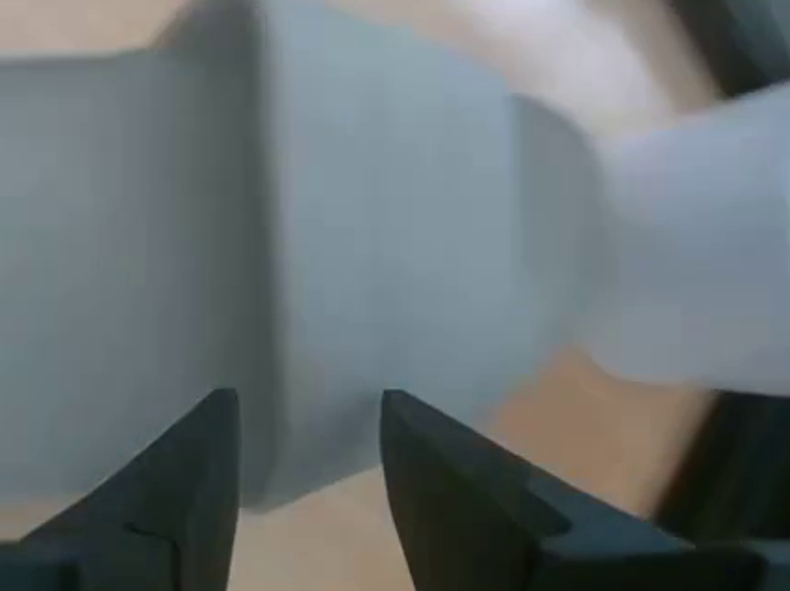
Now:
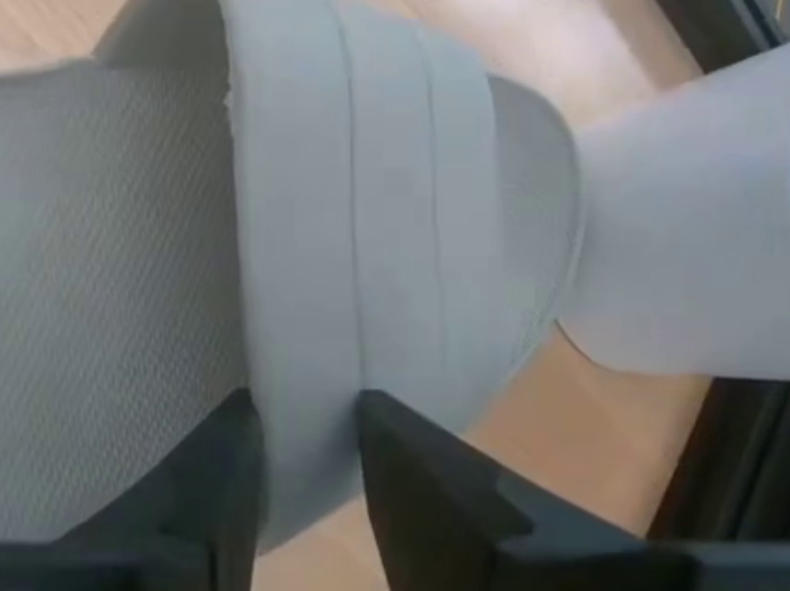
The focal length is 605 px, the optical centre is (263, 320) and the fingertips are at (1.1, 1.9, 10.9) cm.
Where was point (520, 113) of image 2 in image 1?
[543, 131]
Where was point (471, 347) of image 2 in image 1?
[488, 351]
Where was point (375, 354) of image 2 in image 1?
[394, 353]
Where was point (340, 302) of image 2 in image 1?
[365, 301]
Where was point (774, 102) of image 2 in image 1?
[778, 137]
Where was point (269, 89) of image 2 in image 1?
[304, 97]
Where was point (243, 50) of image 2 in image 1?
[282, 65]
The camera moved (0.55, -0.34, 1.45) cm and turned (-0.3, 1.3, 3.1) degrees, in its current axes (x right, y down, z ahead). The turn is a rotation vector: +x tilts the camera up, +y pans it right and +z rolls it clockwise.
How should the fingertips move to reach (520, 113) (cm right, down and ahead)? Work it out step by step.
Match in image 1: (543, 131)
Lens distortion: small
Without the rotation = (543, 131) rotated by (0.3, -1.3, -3.1) degrees = (516, 115)
Parallax in x = 516 - 520 = -4 px, too small to triangulate
Estimated depth ≈ 18.2 cm
Right of the camera = (x - centre x) · depth / focal length = (520 - 263) · 18.2 / 605 = 7.7 cm
Down from the camera = (y - centre y) · depth / focal length = (113 - 320) · 18.2 / 605 = -6.2 cm
Offset = (right, down, depth) - fingertips = (7.7, -6.2, 18.2) - (1.1, 1.9, 10.9) = (6.6, -8.1, 7.3) cm
Between the fingers? no
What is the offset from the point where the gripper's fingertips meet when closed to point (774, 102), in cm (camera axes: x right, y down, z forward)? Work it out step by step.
Match in image 1: (778, 137)
Lens distortion: small
Without the rotation = (778, 137) rotated by (0.3, -1.3, -3.1) degrees = (745, 110)
Parallax in x = 745 - 774 = -29 px
Pixels from centre = 745 - 263 = 482 px
Depth = (focal length · move right - pixels from centre · move ahead) / parallax = (605 · 0.55 - 482 · 1.45) / (-29) = (332.75 - 698.9) / (-29) = -366.15 / (-29) = 12.6 cm
Right of the camera ≈ 10.8 cm
Down from the camera ≈ -4.6 cm
Offset = (right, down, depth) - fingertips = (10.8, -4.6, 12.6) - (1.1, 1.9, 10.9) = (9.7, -6.5, 1.7) cm
Between the fingers? no
